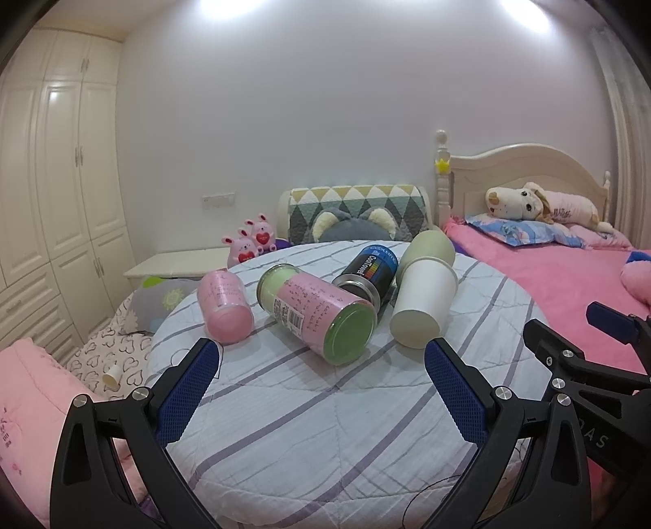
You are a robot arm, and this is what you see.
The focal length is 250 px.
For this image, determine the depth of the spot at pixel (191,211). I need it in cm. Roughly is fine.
~146cm
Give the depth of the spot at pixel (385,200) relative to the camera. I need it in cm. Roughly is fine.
~113cm
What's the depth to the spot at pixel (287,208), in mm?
~1194mm
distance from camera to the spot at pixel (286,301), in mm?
~248mm
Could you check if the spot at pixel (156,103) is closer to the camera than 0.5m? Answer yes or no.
no
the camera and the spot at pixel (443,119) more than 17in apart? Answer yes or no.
yes
